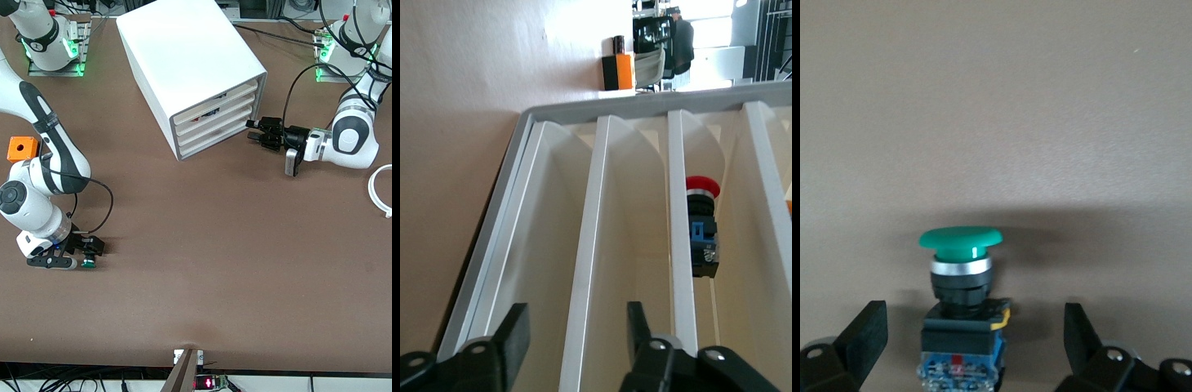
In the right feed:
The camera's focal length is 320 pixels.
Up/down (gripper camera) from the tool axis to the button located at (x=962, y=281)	Up
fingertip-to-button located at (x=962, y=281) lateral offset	0.006 meters left
